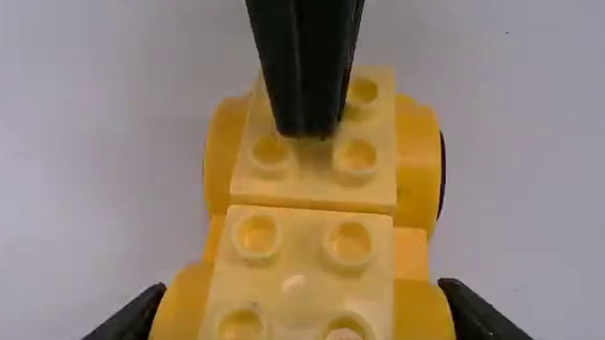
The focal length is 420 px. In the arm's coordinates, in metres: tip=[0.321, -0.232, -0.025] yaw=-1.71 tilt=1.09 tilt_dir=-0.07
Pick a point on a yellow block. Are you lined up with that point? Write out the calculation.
Yellow block: pixel (296, 330)
Spot straight below the gripper: (304, 304)
Gap right in the picture: about 0.002 m
Gap up in the picture: about -0.013 m
Picture right, in the arm's axes = (cos(yaw), sin(yaw)) = (cos(-1.71), sin(-1.71)) = (-0.139, -0.990)
Picture up, in the arm's axes = (-sin(yaw), cos(yaw)) = (0.990, -0.139)
Move = gap right * picture right + gap up * picture up = 0.002 * (-0.139, -0.990) + (-0.013) * (0.990, -0.139) = (-0.013, 0.000) m
Target = tip + move = (0.321, -0.232) + (-0.013, 0.000) = (0.308, -0.232) m
Distance to move = sqrt((-0.013)^2 + 0.000^2) = 0.013 m
Lined up (within 0.02 m)? 0.013 < 0.02, so yes
